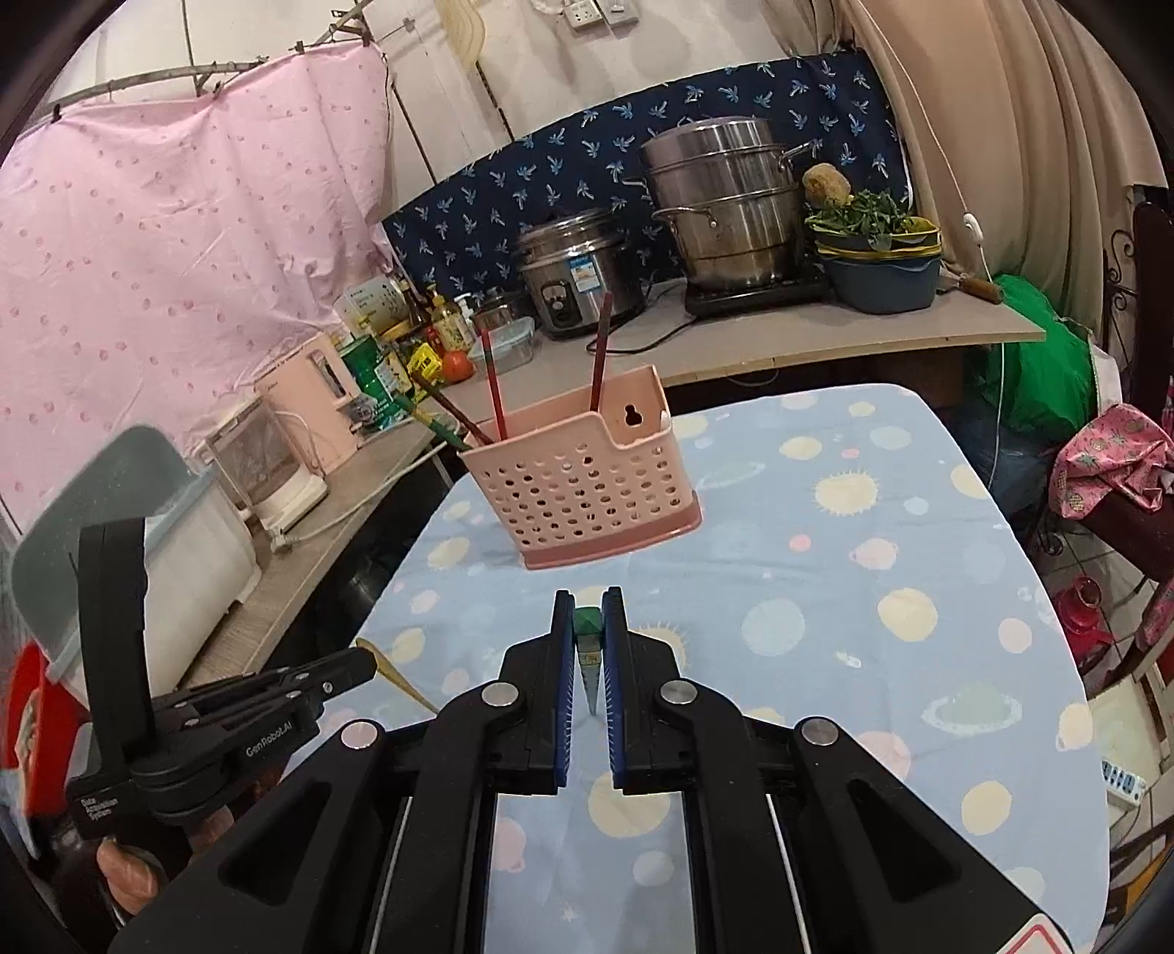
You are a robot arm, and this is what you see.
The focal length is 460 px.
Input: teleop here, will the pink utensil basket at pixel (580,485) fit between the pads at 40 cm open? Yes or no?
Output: yes
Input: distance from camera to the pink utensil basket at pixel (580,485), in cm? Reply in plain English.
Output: Measured from the camera, the pink utensil basket at pixel (580,485) is 39.7 cm away.
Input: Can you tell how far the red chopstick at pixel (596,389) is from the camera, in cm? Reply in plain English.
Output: The red chopstick at pixel (596,389) sits 39.8 cm from the camera.
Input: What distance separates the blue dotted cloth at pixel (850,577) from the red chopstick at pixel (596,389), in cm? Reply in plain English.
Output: The blue dotted cloth at pixel (850,577) and the red chopstick at pixel (596,389) are 26.6 cm apart.
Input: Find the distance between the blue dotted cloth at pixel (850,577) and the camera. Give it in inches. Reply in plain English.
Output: From the lens, the blue dotted cloth at pixel (850,577) is about 12.0 in away.
